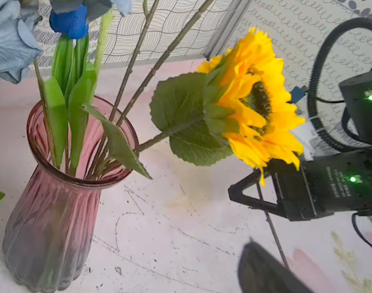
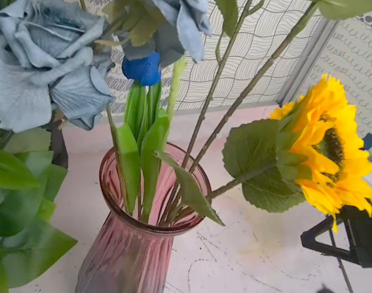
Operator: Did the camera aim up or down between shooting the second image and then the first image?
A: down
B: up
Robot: A: down
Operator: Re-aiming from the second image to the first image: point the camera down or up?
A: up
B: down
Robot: B: down
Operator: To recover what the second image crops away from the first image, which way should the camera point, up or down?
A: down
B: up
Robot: A: down
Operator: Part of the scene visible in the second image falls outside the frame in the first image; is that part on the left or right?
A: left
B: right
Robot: A: left
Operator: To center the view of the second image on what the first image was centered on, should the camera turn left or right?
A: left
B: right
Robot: B: right
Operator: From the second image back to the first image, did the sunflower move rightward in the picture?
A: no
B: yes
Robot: A: no
